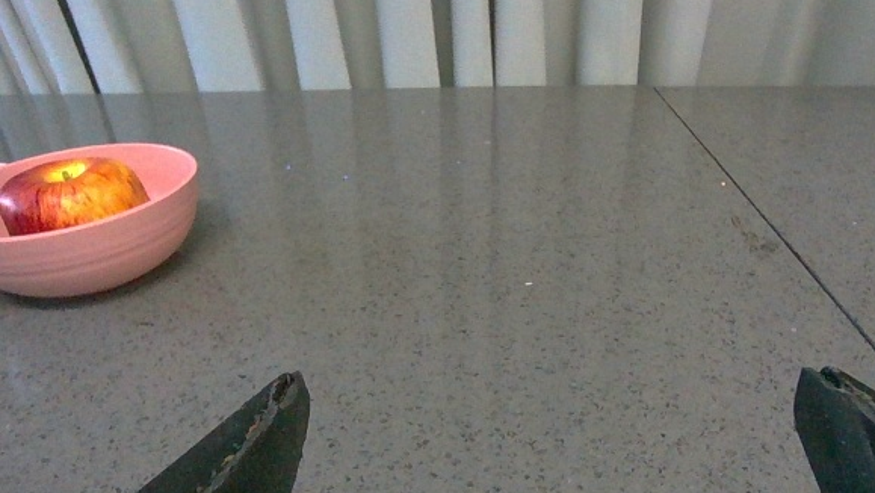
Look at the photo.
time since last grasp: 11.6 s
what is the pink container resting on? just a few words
a grey speckled surface
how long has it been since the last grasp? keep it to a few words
11.6 seconds
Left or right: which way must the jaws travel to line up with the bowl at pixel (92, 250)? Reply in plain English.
I'd say left.
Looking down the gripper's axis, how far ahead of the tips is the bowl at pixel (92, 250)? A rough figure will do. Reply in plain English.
184 millimetres forward.
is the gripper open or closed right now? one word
open
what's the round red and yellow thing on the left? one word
apple
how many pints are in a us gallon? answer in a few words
8 pints
